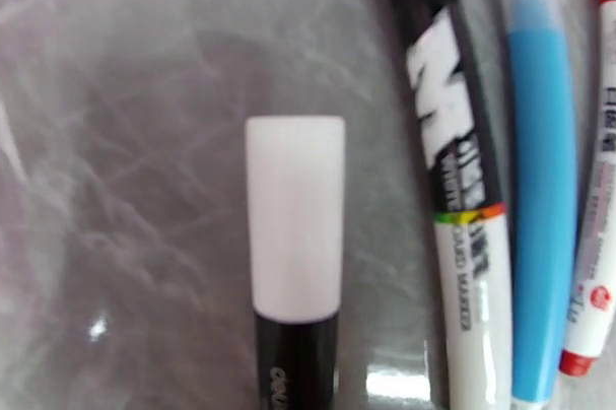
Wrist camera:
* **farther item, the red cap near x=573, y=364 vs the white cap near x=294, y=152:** the red cap
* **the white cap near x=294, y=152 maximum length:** 31 millimetres
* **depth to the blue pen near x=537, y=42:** 77 millimetres
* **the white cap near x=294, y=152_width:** 14 millimetres
